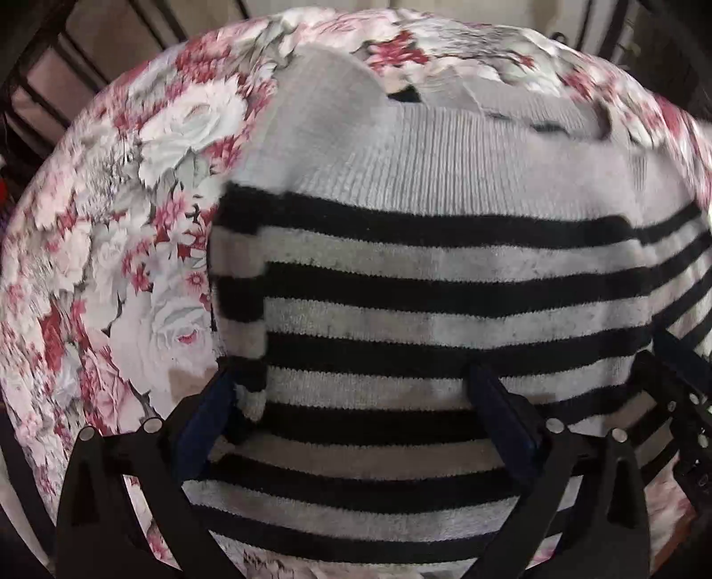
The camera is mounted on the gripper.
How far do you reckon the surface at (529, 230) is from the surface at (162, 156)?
Around 233 millimetres.
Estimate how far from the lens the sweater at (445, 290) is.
Around 109 millimetres.
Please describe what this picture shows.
A folded grey and black striped knit garment lies on a floral-patterned fabric surface, with dark gripper fingers extending over it from the bottom and right edges.
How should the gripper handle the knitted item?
It should grasp the fabric gently and lift it slowly to avoid snagging or stretching the knit.
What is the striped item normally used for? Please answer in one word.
Wearing
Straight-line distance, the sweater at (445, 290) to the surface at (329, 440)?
Around 82 millimetres.
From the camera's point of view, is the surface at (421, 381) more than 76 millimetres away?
Yes.
